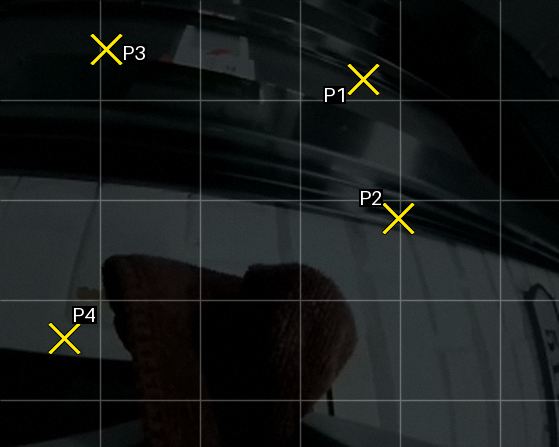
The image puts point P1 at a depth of 106.3 centimetres.
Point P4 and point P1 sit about 123.6 centimetres from each other.
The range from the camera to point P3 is 60.2 centimetres.
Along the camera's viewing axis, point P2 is 24.1 centimetres out.
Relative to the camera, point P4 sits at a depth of 10.5 centimetres.
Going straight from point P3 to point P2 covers 81.0 centimetres.
